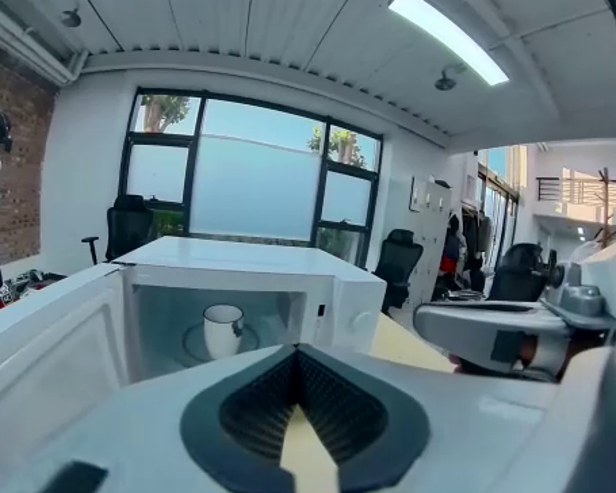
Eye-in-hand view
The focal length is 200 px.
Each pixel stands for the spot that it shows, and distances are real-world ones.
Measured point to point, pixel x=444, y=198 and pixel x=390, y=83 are 1.68 metres apart.
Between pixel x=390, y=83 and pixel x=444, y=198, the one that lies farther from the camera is pixel x=444, y=198.
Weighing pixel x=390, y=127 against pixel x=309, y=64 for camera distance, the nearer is pixel x=309, y=64.
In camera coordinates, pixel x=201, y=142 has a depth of 2.17 metres.
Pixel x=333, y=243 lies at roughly 2.96 metres from the camera.
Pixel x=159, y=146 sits 2.00 metres from the camera.
